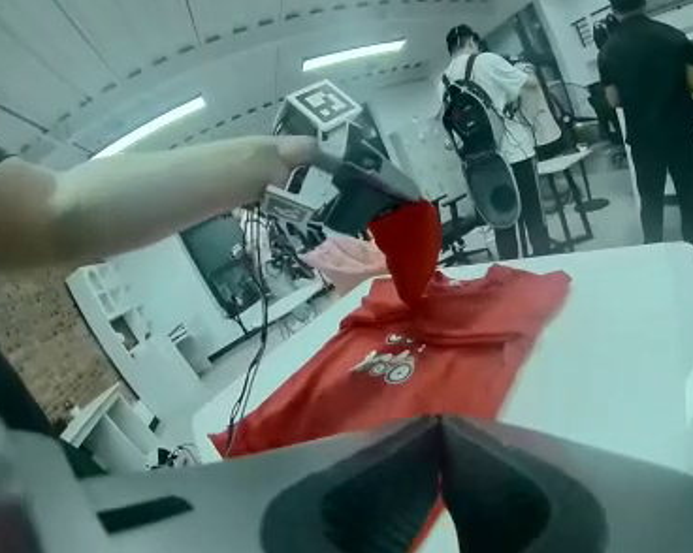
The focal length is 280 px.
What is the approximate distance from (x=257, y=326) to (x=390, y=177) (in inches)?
172.06

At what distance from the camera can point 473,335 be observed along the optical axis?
31.5 centimetres

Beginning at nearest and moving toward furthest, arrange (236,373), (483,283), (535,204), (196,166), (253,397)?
(196,166), (483,283), (253,397), (535,204), (236,373)

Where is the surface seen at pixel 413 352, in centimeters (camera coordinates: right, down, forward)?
(9.1, 11.0, 39.1)

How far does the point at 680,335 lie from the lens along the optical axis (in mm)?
142

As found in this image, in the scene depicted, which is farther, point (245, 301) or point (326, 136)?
point (245, 301)

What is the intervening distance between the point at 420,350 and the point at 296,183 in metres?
0.267

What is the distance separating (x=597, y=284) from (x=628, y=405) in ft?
0.694

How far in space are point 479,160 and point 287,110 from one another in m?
1.299

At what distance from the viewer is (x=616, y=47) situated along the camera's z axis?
75.0cm

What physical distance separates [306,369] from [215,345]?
4146mm

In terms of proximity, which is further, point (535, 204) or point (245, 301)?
point (245, 301)

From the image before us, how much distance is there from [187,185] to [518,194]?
1.497 m

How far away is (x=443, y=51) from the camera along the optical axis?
142.03 inches

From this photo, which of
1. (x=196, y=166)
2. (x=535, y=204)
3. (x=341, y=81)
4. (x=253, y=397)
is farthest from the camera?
(x=341, y=81)

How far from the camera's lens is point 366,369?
0.419 metres

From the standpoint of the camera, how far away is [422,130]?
4.091 metres

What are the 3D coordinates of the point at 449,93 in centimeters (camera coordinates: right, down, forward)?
(49.6, -100.9, 130.9)

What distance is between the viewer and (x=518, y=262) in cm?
46.9

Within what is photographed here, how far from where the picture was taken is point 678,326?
150 millimetres

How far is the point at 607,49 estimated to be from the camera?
809mm

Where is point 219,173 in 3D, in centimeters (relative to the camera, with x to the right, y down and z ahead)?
(-13.6, -10.4, 29.4)

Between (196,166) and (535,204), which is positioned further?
(535,204)
